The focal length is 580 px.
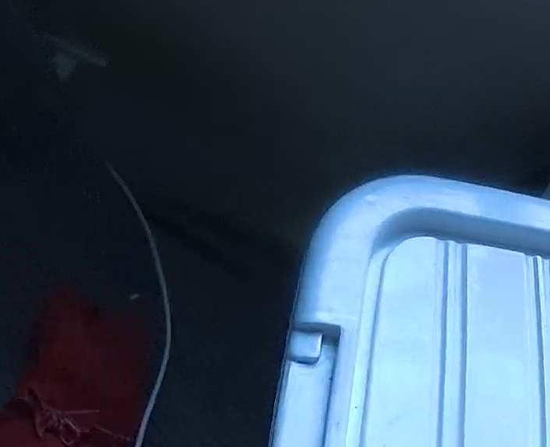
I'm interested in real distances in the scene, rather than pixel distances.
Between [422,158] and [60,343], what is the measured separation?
353 millimetres

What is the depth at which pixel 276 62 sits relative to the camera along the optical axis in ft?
1.628

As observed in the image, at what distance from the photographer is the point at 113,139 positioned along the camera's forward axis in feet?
1.696

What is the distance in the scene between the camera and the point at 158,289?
0.462 metres

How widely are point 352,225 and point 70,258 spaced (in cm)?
31.8

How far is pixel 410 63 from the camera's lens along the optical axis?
46.0 cm

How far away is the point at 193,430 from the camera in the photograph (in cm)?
41.4

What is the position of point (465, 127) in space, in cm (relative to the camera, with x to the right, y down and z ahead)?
(16.4, -8.9, 49.3)

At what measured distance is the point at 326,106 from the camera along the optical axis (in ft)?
1.709

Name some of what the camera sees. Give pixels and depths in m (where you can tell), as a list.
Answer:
- white cable [167, 320]
- red cloth [78, 406]: 0.362 m

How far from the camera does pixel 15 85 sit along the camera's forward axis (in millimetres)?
442

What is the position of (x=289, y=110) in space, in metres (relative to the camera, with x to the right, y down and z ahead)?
(0.011, -0.104, 0.534)

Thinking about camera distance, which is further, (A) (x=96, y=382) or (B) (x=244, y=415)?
(B) (x=244, y=415)

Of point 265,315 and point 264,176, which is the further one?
point 264,176

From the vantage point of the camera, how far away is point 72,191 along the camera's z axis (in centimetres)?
46.2

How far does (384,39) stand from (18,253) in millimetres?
323

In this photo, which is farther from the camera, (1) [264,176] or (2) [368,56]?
(1) [264,176]

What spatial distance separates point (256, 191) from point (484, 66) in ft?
0.807
